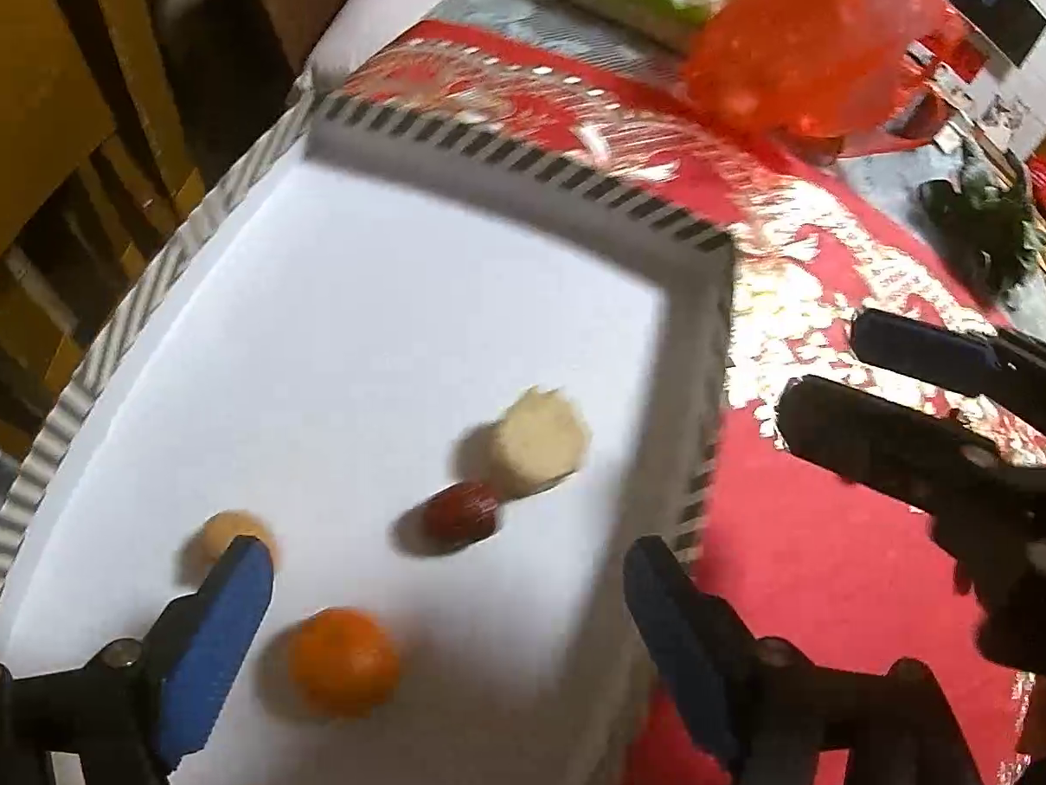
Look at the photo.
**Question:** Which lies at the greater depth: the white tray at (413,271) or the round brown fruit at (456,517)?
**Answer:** It's the white tray.

